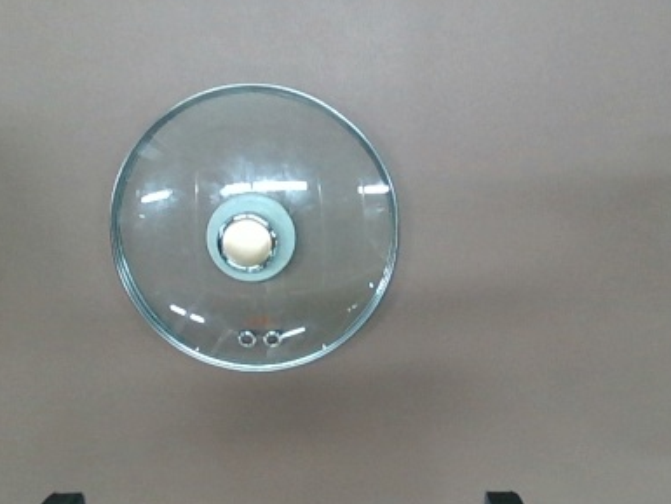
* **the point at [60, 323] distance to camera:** 23 in
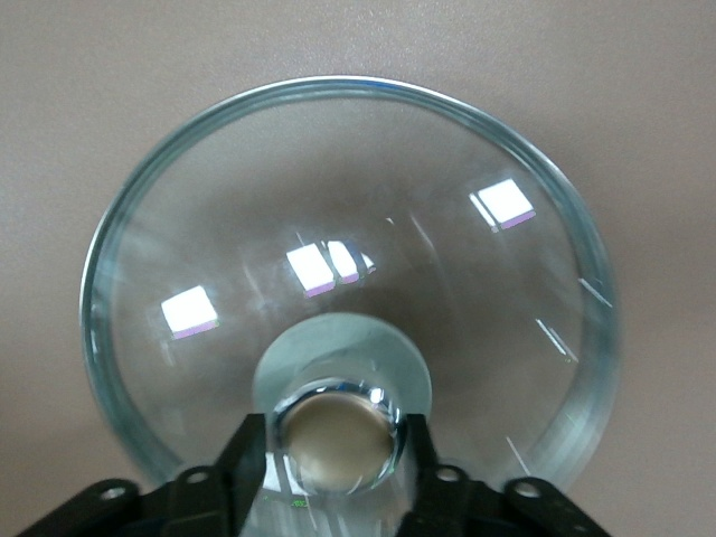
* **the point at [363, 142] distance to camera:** 7 in
